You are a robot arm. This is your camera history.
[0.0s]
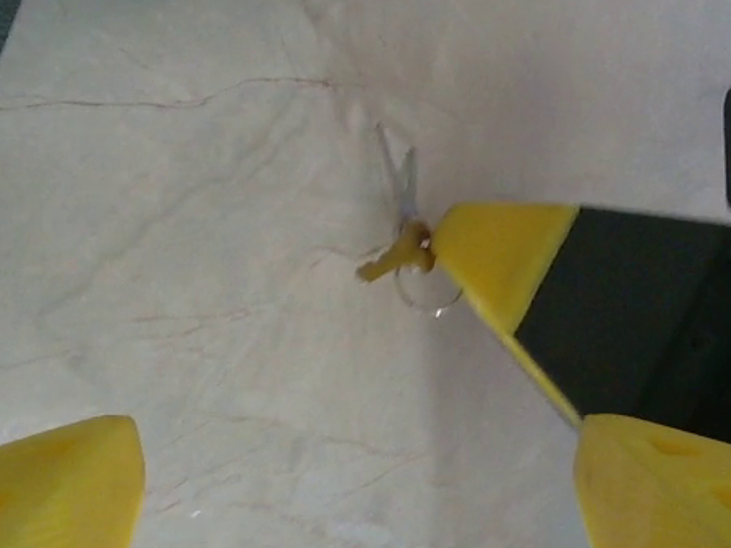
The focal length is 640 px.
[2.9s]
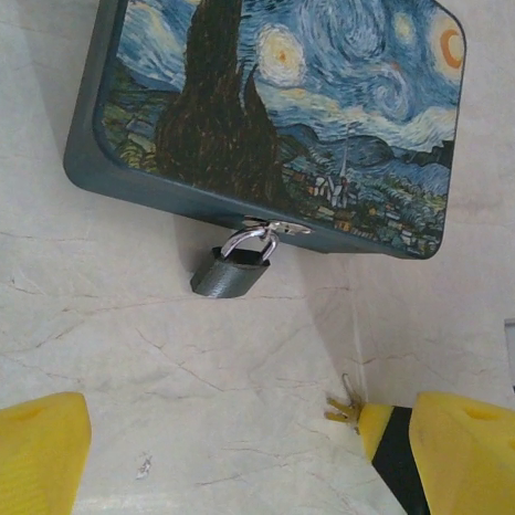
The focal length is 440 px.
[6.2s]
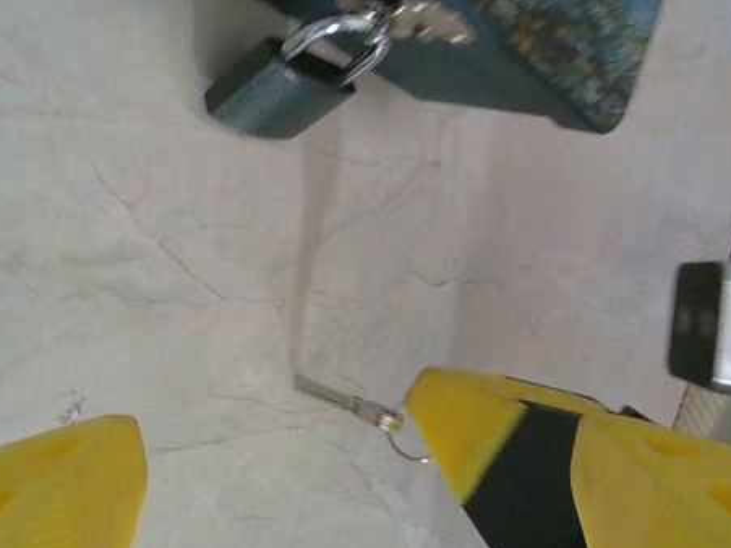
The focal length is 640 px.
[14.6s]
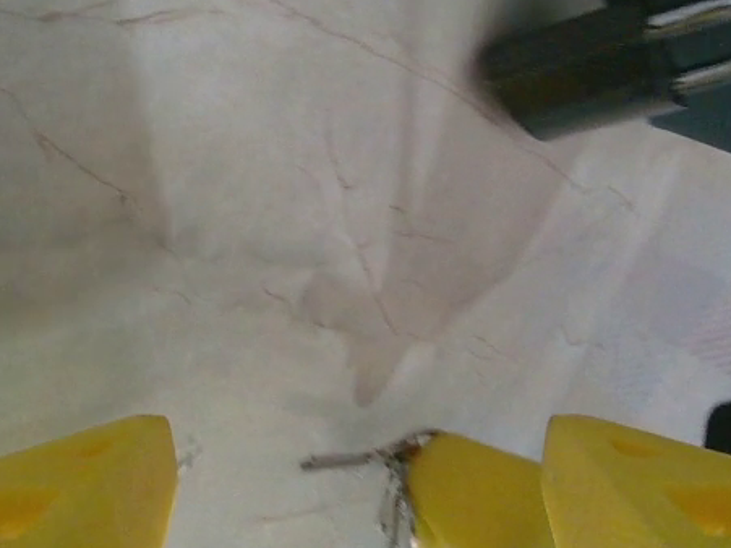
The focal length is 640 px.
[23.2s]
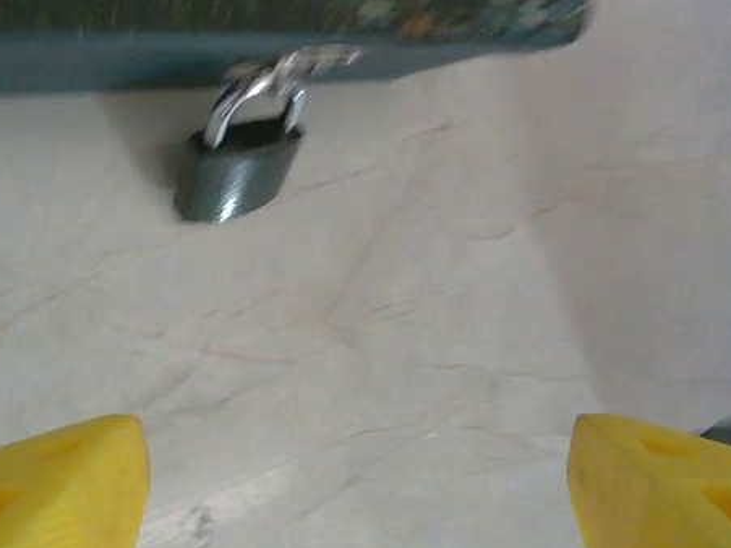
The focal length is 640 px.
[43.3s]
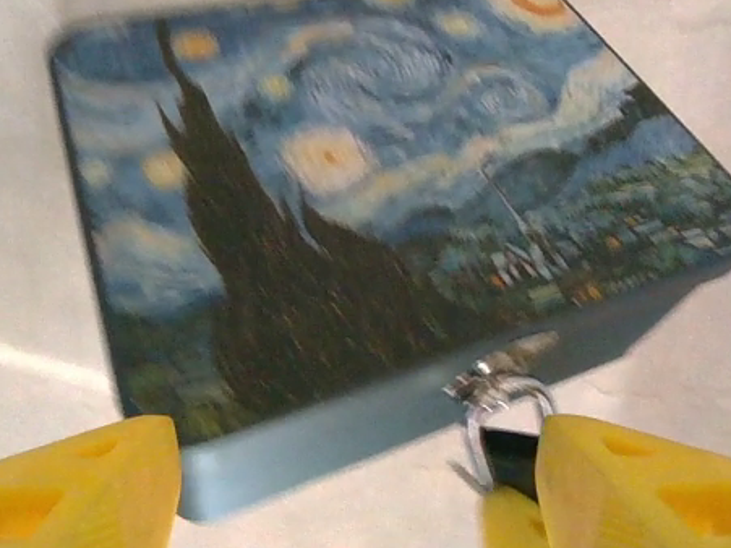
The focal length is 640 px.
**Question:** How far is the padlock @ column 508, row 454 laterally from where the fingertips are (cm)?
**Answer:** Compared with the fingertips, the padlock @ column 508, row 454 sits off to the side by 4.4 cm to the right.

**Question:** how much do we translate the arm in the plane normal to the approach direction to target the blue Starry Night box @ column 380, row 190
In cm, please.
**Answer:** The alignment correction needed for the blue Starry Night box @ column 380, row 190 in the gripper's frame is 0.7 cm to the right and 0.1 cm up.

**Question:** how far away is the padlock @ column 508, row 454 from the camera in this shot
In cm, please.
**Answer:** In camera coordinates, the padlock @ column 508, row 454 has a depth of 18.2 cm.

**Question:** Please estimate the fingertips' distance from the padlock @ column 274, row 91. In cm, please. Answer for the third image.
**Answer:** The straight-line distance between the gripper tips and the padlock @ column 274, row 91 is 10.0 cm.

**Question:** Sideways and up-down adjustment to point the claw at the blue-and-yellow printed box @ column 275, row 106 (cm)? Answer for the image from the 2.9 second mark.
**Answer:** Before approaching the blue-and-yellow printed box @ column 275, row 106, the arm must first move 1.0 cm to the right and 5.0 cm up.

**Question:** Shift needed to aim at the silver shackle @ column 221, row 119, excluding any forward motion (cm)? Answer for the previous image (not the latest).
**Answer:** The end effector points straight at the silver shackle @ column 221, row 119 after shifting 3.2 cm to the left and 2.5 cm up.

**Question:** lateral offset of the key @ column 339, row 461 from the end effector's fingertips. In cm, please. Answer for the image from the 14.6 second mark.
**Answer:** The left-right offset of the key @ column 339, row 461 with respect to the end effector is 0.4 cm to the left.

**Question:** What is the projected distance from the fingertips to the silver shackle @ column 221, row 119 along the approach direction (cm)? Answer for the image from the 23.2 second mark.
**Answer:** Along the gripper's pointing direction, the silver shackle @ column 221, row 119 lies ahead of the fingertips by 7.8 cm.

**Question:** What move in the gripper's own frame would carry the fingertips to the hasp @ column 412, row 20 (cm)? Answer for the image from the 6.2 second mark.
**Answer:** The fingertips will meet the hasp @ column 412, row 20 after a gripper-frame move of 1.3 cm to the right, 4.7 cm up and 8.4 cm forward.

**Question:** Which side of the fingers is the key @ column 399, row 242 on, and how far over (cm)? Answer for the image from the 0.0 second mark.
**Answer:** The left/right gap between the gripper fingers and the key @ column 399, row 242 measures 1.4 cm to the right.

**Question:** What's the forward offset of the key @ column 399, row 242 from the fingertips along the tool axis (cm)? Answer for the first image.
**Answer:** Measured along the approach axis, the fingertips are short of the key @ column 399, row 242 by 10.7 cm.

